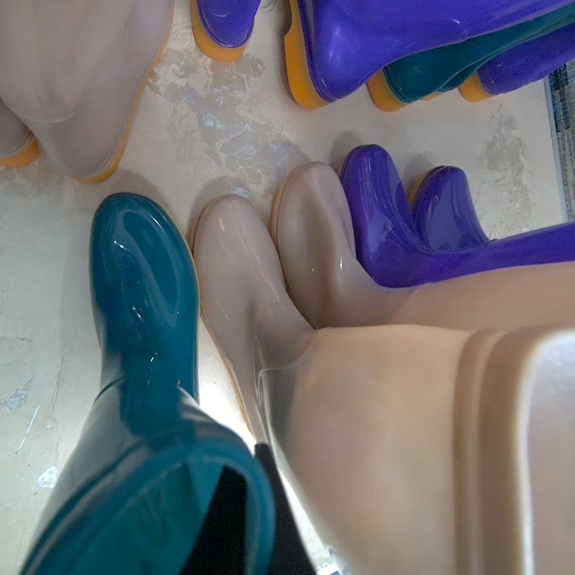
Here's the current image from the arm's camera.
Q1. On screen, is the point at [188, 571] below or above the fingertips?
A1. below

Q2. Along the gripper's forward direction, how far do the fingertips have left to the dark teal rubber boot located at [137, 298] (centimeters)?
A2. 16.1 centimeters

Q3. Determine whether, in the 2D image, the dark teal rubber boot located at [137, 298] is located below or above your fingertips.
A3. above

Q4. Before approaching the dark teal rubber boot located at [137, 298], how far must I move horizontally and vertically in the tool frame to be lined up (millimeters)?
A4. 93 millimeters left, 41 millimeters down

